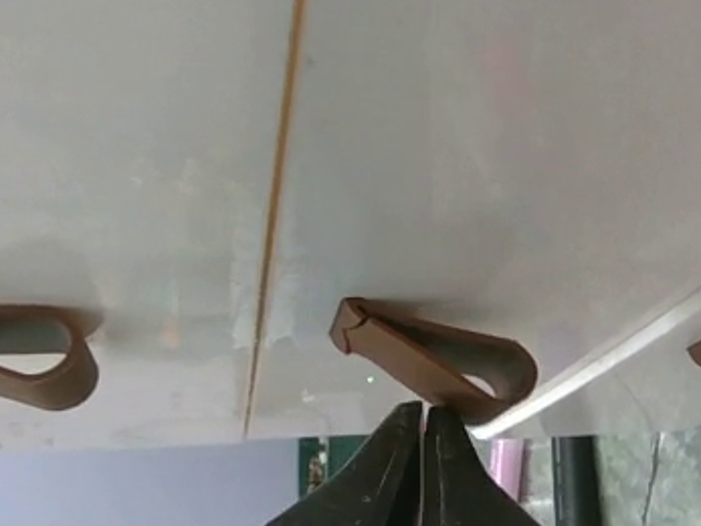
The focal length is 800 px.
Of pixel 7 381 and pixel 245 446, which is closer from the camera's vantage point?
pixel 7 381

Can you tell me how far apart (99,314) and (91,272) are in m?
0.02

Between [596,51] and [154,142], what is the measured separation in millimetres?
48

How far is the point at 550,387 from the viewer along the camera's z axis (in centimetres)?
19.7

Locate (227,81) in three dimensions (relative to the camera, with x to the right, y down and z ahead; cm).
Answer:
(-1.2, -1.8, 8.2)

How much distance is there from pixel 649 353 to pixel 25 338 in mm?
122

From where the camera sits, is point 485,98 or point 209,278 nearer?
point 485,98

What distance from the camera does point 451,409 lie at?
0.14 metres

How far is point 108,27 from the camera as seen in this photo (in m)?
0.07

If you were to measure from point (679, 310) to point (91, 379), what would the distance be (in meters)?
0.11

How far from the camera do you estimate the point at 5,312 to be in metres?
0.13

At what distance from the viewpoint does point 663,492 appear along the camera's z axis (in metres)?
0.28

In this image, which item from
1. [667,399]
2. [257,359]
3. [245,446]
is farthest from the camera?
[245,446]

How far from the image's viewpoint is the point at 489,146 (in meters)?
0.09

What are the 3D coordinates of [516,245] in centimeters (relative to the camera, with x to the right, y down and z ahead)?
(2.5, -0.3, 11.8)

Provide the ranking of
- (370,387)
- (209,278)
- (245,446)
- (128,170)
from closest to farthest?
1. (128,170)
2. (209,278)
3. (370,387)
4. (245,446)

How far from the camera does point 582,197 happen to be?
0.10 metres

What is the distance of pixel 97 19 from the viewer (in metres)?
0.07

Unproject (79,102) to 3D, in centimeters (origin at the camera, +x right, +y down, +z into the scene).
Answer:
(-2.7, -1.6, 8.4)

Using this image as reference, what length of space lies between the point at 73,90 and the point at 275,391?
12.0 cm

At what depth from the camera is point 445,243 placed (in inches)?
4.60

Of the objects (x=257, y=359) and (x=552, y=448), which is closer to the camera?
(x=257, y=359)

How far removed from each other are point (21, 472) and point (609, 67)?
86.3 centimetres
